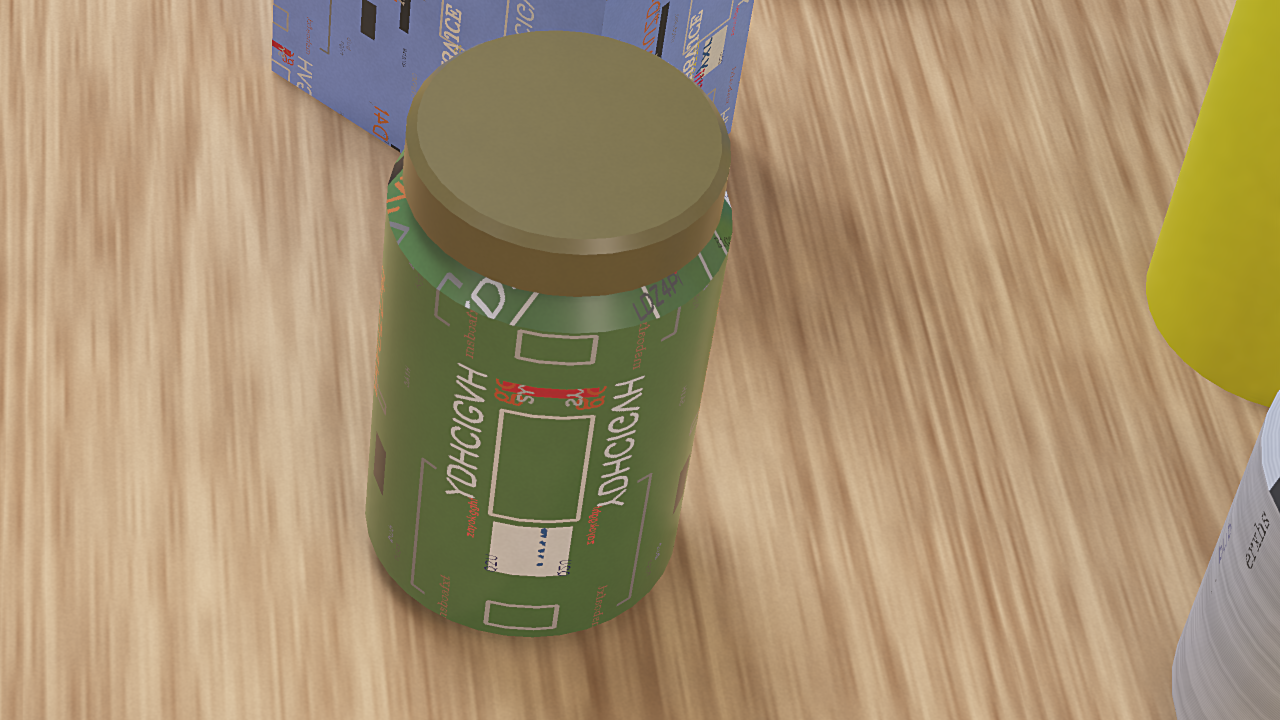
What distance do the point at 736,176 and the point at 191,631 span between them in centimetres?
19.2

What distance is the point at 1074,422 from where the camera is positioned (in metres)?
0.699

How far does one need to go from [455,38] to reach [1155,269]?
0.575ft

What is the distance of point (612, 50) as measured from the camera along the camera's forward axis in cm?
59.0

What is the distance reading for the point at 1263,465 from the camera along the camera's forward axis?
0.586 meters

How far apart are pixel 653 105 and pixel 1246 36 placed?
0.154 m

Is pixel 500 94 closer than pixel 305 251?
Yes

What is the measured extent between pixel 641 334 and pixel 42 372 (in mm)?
169

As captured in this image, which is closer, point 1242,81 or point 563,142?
point 563,142

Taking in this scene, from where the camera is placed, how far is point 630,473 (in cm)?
60.2

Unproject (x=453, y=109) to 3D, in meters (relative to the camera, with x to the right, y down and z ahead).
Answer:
(-0.035, -0.047, 0.573)

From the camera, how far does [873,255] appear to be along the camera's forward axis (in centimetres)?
72.9

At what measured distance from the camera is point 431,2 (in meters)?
0.695

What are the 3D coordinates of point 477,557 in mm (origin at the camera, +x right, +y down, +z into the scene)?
(-33, 40, 614)

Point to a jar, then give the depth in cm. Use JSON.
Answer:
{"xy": [544, 329], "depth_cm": 56.4}

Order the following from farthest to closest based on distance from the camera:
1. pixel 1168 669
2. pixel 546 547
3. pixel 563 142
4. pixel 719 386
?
1. pixel 719 386
2. pixel 1168 669
3. pixel 546 547
4. pixel 563 142

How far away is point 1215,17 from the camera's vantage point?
2.645ft

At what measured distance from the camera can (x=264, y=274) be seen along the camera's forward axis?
703 millimetres
